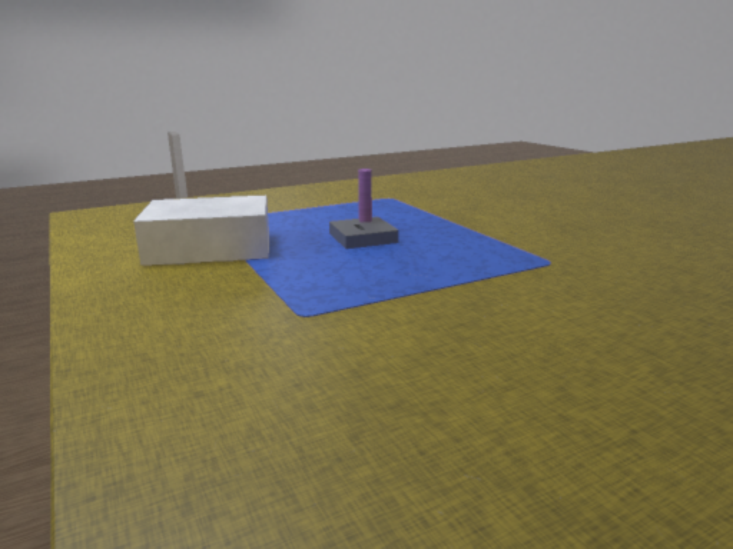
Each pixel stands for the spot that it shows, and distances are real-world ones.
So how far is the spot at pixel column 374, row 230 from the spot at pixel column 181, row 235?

About 20.3 cm.

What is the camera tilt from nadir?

About 69°.

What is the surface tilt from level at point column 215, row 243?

About 90°.

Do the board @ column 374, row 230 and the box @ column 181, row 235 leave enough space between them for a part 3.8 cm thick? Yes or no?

Yes.

